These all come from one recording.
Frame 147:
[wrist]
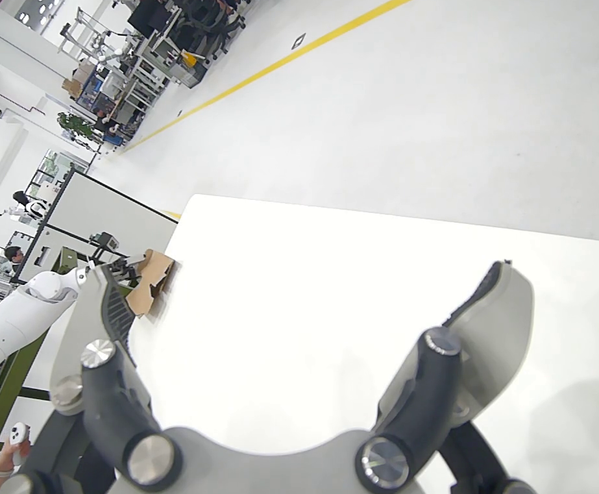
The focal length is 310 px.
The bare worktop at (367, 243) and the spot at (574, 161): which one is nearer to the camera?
The bare worktop at (367, 243)
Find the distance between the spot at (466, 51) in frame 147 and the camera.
120.0 centimetres
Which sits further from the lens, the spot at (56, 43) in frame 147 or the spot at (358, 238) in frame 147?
The spot at (56, 43) in frame 147
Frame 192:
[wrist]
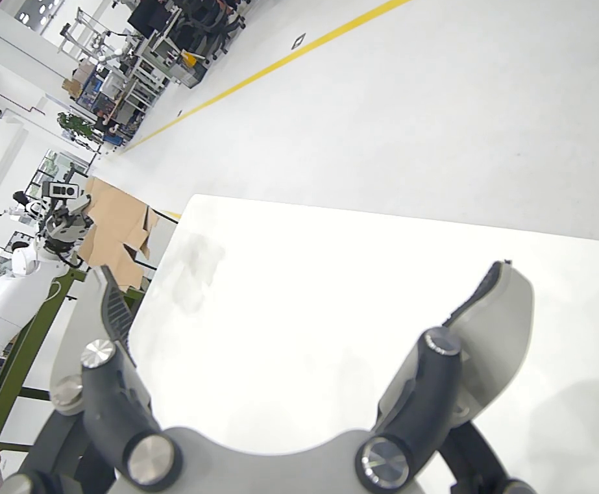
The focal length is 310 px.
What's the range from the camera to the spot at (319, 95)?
183.4 centimetres
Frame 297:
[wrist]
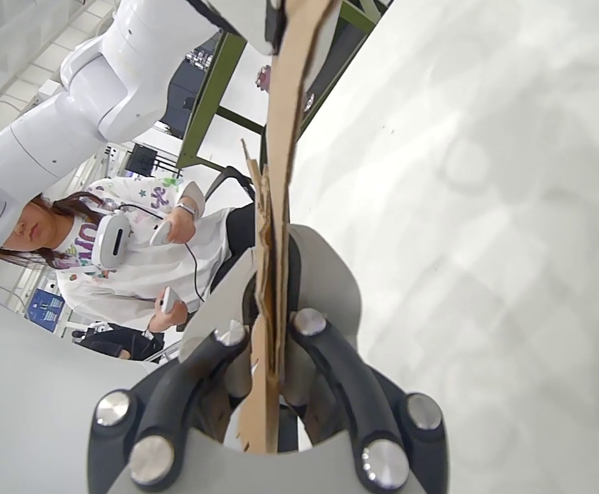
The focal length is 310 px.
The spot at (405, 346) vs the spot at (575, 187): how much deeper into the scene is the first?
9.1 centimetres
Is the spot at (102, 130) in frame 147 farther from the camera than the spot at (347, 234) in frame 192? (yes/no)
Yes
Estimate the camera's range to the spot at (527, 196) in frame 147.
84.8 centimetres
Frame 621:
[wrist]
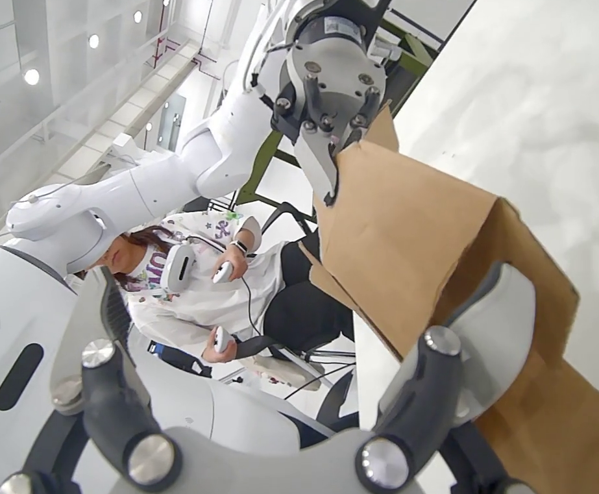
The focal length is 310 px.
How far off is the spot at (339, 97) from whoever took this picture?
21.5 centimetres
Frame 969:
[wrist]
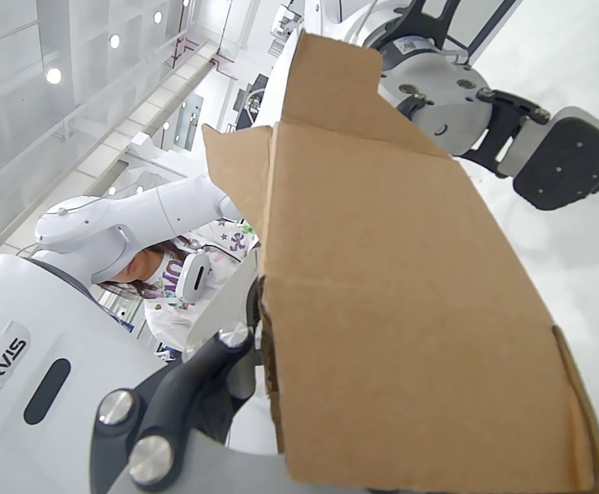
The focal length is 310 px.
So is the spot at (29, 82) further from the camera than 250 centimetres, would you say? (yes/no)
Yes
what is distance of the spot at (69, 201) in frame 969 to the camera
48.0 centimetres
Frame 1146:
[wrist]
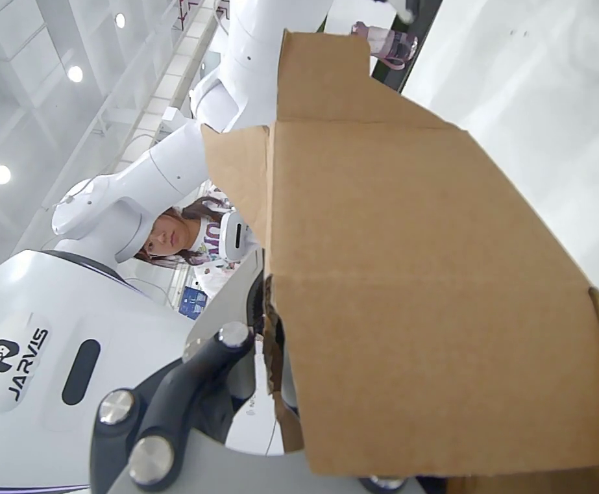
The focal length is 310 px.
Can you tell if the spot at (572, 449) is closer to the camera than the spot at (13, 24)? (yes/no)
Yes
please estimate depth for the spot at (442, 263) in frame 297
27.6 centimetres
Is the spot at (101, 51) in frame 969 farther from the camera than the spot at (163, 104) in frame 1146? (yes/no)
No
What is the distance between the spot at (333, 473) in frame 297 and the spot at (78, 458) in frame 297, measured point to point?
45.0 centimetres
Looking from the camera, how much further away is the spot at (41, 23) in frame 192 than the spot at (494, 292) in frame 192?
444.8 centimetres
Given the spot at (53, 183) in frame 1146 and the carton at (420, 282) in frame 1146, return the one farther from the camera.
The spot at (53, 183) in frame 1146
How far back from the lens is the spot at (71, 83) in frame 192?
446.5 centimetres
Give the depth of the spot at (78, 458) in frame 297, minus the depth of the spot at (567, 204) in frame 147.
-42.7 centimetres
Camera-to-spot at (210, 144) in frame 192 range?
270.4 centimetres
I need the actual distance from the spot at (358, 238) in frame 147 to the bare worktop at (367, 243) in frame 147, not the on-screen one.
1.6 centimetres
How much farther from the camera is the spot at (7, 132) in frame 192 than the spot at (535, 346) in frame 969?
480.8 centimetres
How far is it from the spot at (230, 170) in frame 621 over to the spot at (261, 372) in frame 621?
84.4 centimetres
